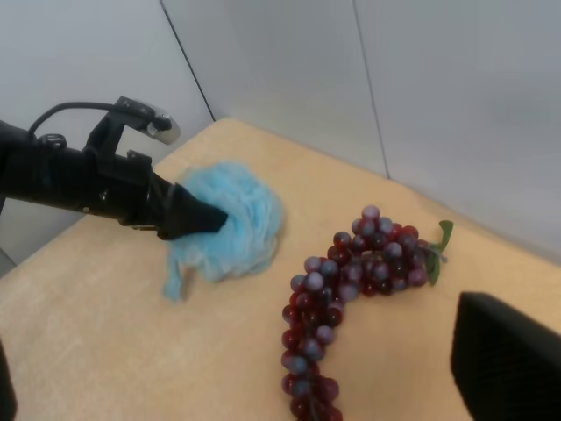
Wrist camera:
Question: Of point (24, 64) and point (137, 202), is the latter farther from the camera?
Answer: No.

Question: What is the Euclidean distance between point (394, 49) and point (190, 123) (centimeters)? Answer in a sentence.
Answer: Taking depth into account, point (394, 49) and point (190, 123) are 43.6 centimeters apart.

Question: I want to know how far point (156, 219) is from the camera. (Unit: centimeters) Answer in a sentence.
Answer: The distance between the lens and point (156, 219) is 54.8 centimeters.

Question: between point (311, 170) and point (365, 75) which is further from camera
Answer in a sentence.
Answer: Depth comparison of point (311, 170) and point (365, 75): the farther is point (311, 170).

